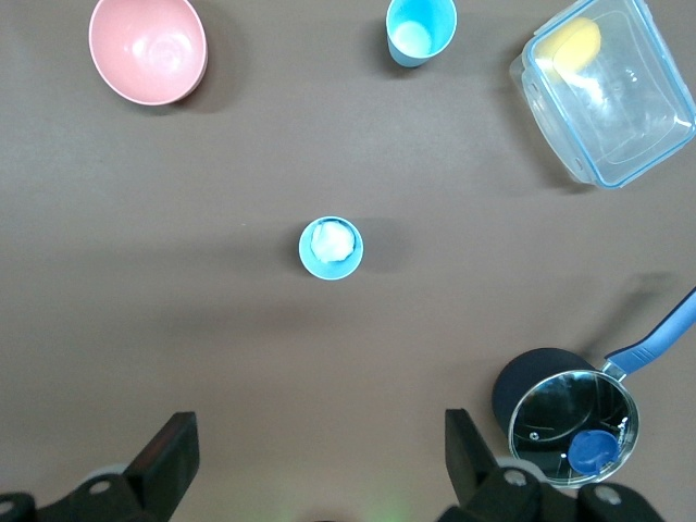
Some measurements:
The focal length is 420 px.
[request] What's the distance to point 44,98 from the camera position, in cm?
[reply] From the lens, point 44,98 is about 54.7 centimeters away.
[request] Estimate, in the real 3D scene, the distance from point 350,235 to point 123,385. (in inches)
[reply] The distance of point 350,235 from point 123,385 is about 16.1 inches.
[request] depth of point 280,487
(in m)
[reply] The camera sees point 280,487 at a depth of 0.659 meters.
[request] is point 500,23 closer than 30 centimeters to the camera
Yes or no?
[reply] no
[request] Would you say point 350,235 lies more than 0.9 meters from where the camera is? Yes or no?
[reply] no
